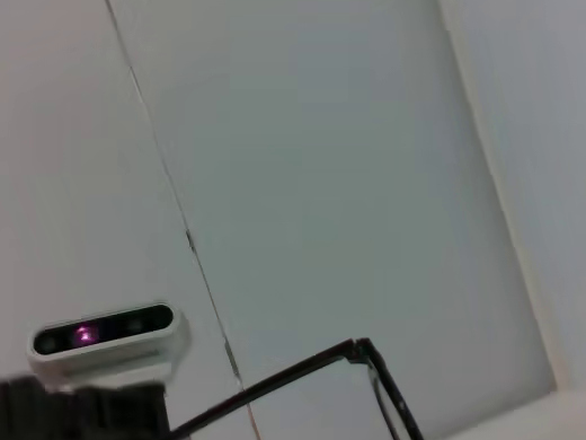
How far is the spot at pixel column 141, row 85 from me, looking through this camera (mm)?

The spot at pixel column 141, row 85 sits about 748mm away.

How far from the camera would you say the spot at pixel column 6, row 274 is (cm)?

The depth is 74cm.

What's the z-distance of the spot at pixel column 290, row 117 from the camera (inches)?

Roughly 31in.

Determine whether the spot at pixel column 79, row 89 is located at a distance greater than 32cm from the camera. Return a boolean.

True

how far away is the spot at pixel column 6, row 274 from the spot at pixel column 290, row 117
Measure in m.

It's about 0.35m.

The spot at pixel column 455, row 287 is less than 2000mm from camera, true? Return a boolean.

True

